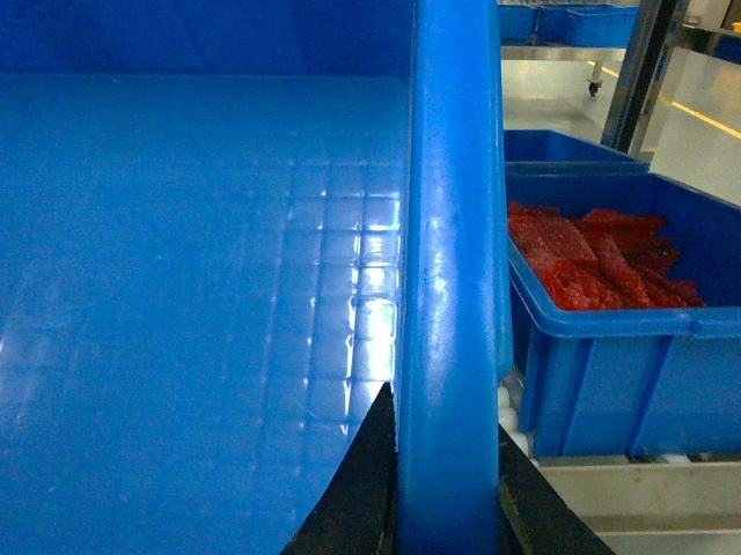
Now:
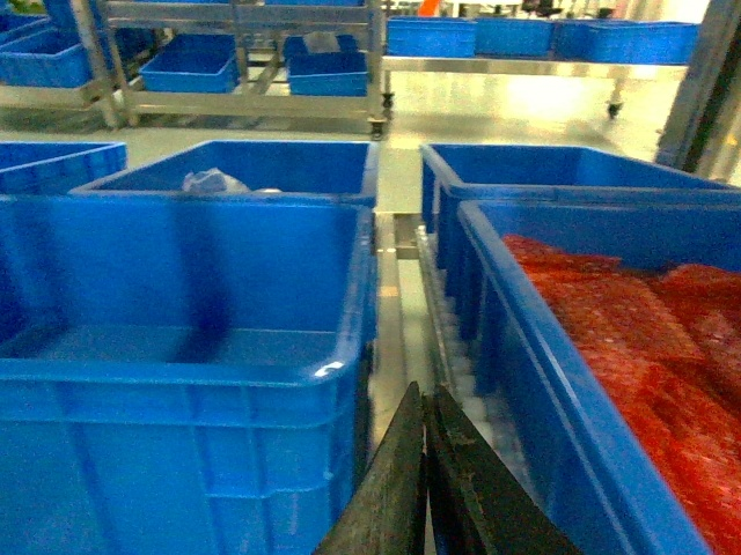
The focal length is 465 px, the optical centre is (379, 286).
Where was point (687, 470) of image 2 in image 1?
[565, 297]
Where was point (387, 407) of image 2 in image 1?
hidden
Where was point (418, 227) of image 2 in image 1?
hidden
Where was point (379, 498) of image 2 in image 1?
on the gripper
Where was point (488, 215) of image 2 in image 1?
hidden
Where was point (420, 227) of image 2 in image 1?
hidden
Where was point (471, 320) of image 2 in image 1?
hidden
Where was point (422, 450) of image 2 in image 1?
on the gripper
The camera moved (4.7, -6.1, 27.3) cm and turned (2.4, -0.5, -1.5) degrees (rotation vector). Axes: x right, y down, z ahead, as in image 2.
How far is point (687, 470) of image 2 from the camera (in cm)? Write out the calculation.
In image 1: (565, 297)
Lens distortion: small
With the camera's turn undone = (565, 297) rotated by (-2.4, 0.5, 1.5) degrees = (570, 322)
Shift in y = 322 - 470 = -148 px
Pixels from centre = 322 - 286 = 36 px
Depth = (focal length × move down - pixels from centre × move ahead) / shift = (465 × (-6.1) - 36 × 27.3) / (-148) = (-2836.5 - 982.8) / (-148) = -3819.3 / (-148) = 25.8 cm
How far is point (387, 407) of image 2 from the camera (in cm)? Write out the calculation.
In image 1: hidden, so can't triangulate
Depth ≈ 43.7 cm
